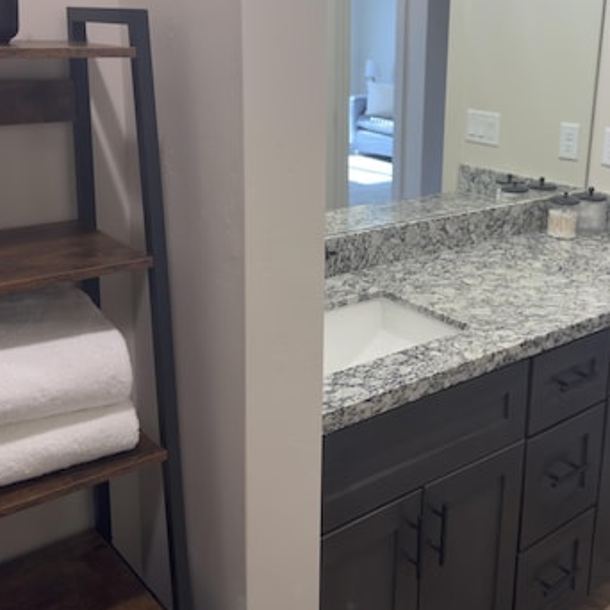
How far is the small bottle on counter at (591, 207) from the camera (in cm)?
247.1
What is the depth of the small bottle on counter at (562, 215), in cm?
240.0
